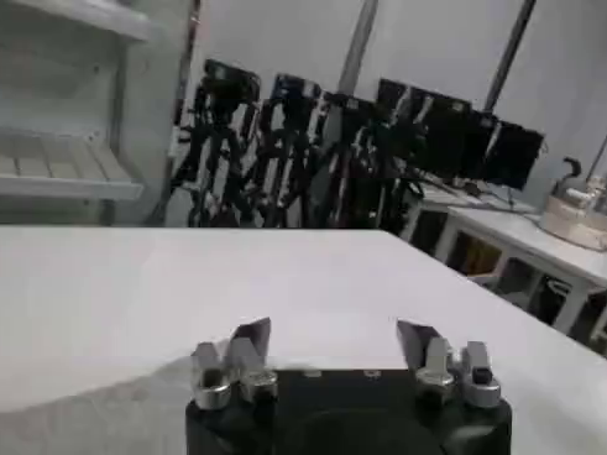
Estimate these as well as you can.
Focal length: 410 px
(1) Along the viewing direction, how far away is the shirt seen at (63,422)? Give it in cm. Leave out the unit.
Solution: 29.3
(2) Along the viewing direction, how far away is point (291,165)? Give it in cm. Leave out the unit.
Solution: 152.5
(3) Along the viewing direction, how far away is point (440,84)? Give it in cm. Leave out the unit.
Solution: 235.7
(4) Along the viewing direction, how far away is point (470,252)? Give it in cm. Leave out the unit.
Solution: 223.9
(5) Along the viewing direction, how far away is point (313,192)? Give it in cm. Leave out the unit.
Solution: 174.8
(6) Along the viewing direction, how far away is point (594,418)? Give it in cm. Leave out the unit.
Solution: 48.2
